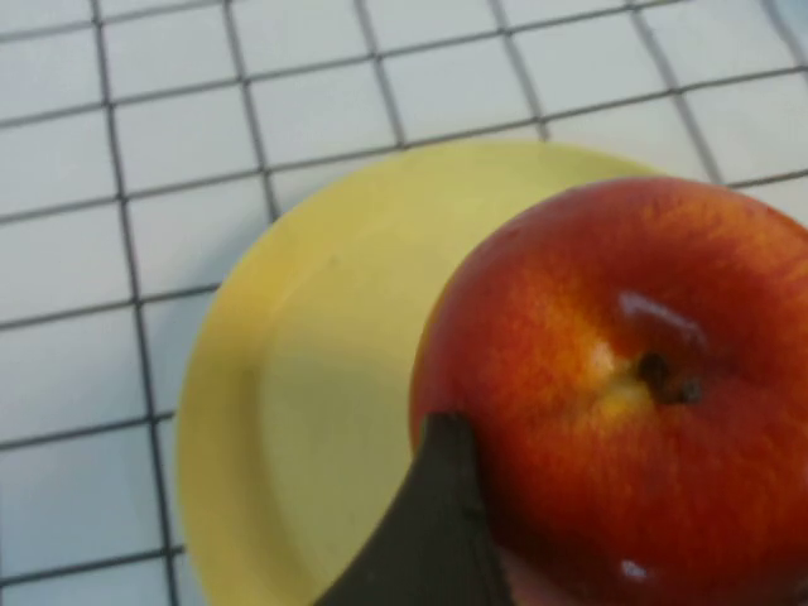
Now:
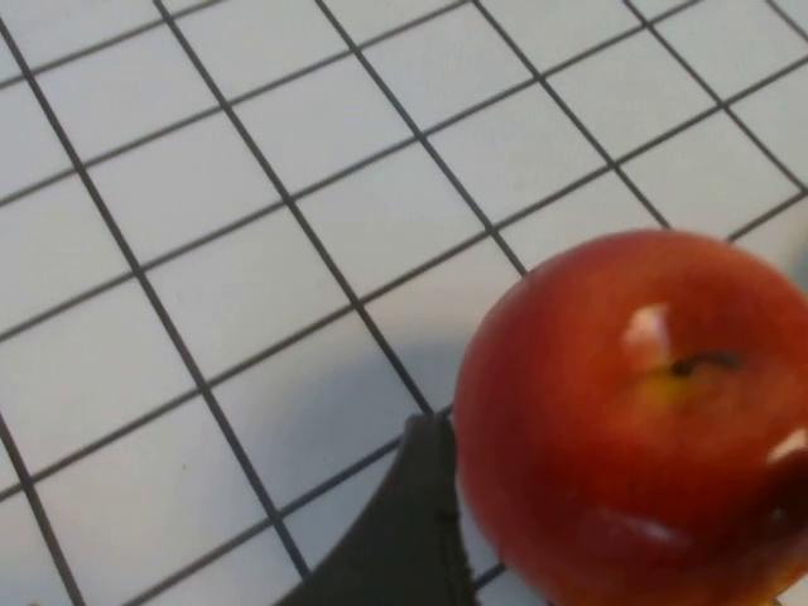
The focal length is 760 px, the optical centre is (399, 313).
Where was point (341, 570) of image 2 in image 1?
on the gripper
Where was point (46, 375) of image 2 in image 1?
out of view
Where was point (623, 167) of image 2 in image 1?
out of view
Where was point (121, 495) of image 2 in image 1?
out of view
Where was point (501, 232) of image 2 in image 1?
out of view
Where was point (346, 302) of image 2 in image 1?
out of view
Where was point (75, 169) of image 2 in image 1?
out of view
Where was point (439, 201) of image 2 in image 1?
out of view
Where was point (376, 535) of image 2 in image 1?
on the gripper
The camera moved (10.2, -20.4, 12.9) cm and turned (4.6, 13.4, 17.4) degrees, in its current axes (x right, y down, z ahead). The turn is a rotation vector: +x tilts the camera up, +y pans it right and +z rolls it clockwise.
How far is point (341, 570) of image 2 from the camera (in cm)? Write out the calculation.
In image 1: it moves with the camera, so can't triangulate
Depth ≈ 7.3 cm
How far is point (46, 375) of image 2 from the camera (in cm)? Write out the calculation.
In image 1: out of view, so can't triangulate
Depth ≈ 20.7 cm
